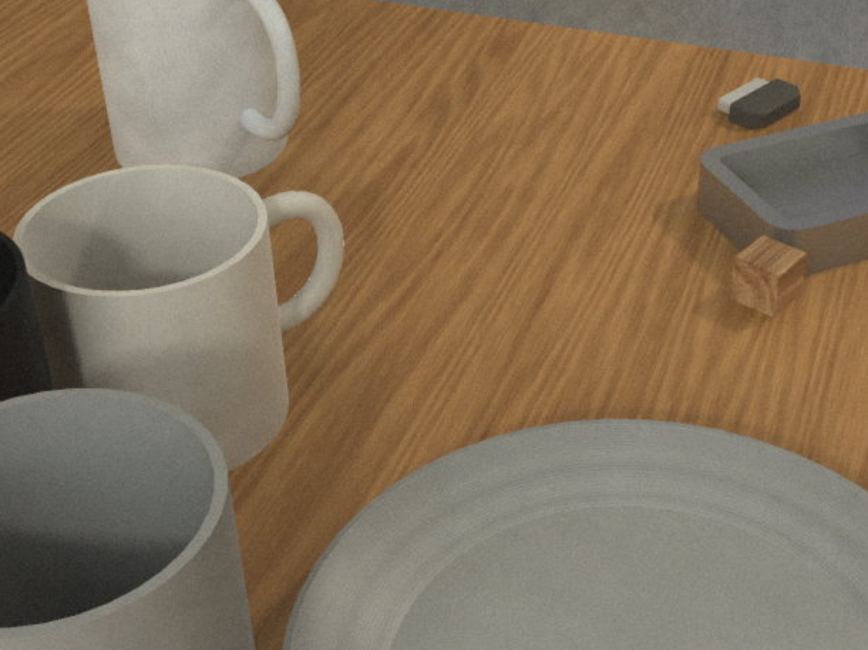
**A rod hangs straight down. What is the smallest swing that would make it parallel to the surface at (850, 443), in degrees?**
Approximately 90 deg.

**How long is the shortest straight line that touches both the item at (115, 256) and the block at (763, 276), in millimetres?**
Approximately 157 mm.

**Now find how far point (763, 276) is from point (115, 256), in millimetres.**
Approximately 250 mm.

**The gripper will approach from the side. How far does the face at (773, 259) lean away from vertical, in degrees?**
Approximately 90 deg.

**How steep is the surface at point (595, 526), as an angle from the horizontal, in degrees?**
Approximately 0 deg.

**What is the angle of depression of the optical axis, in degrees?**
Approximately 36 deg.

